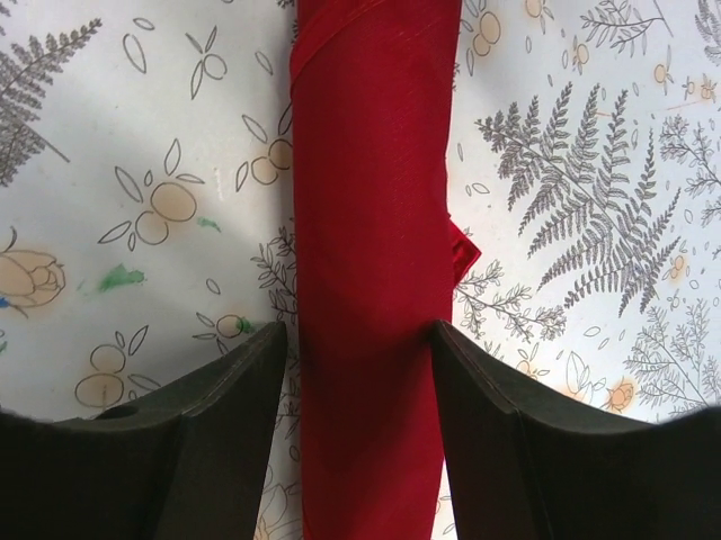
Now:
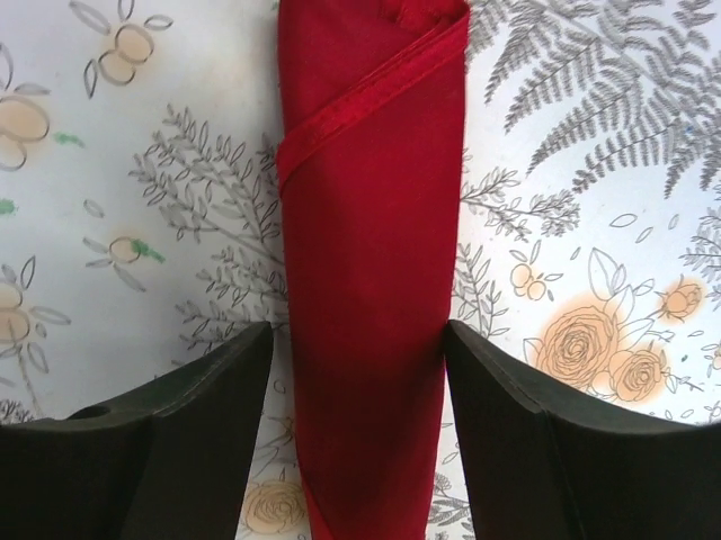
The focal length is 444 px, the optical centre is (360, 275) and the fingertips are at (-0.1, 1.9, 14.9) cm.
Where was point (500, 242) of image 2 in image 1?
[512, 342]
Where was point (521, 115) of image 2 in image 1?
[539, 246]
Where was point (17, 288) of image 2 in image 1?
[123, 354]
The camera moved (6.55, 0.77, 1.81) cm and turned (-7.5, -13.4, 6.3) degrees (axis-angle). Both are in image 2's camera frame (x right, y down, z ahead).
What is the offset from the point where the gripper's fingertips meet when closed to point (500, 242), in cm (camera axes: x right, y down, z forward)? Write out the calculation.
Match in image 1: (512, 342)
Lens distortion: small
Without the rotation = (512, 342) rotated by (7.5, 13.4, -6.3) degrees = (643, 263)
Disparity in x = 643 − 500 = 143 px
Pixels from centre = 643 − 360 = 283 px
Depth = (focal length × move right − pixels from centre × move ahead) / disparity = (444 × 6.55 − 283 × 1.81) / 143 = (2908.2 − 512.23) / 143 = 2395.97 / 143 = 16.8 cm
Right of the camera = (x − centre x) × depth / focal length = (500 − 360) × 16.8 / 444 = 5.3 cm
Down from the camera = (y − centre y) × depth / focal length = (242 − 275) × 16.8 / 444 = -1.2 cm
Offset = (right, down, depth) − fingertips = (5.3, -1.2, 16.8) − (-0.1, 1.9, 14.9) = (5.4, -3.1, 1.9) cm
Between the fingers? no
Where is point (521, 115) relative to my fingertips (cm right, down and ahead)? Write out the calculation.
Match in image 1: (539, 246)
Lens distortion: small
Without the rotation = (539, 246) rotated by (7.5, 13.4, -6.3) degrees = (672, 149)
Disparity in x = 672 − 521 = 151 px
Pixels from centre = 672 − 360 = 312 px
Depth = (focal length × move right − pixels from centre × move ahead) / disparity = (444 × 6.55 − 312 × 1.81) / 151 = (2908.2 − 564.72) / 151 = 2343.48 / 151 = 15.5 cm
Right of the camera = (x − centre x) × depth / focal length = (521 − 360) × 15.5 / 444 = 5.6 cm
Down from the camera = (y − centre y) × depth / focal length = (115 − 275) × 15.5 / 444 = -5.6 cm
Offset = (right, down, depth) − fingertips = (5.6, -5.6, 15.5) − (-0.1, 1.9, 14.9) = (5.7, -7.5, 0.6) cm
Between the fingers? no
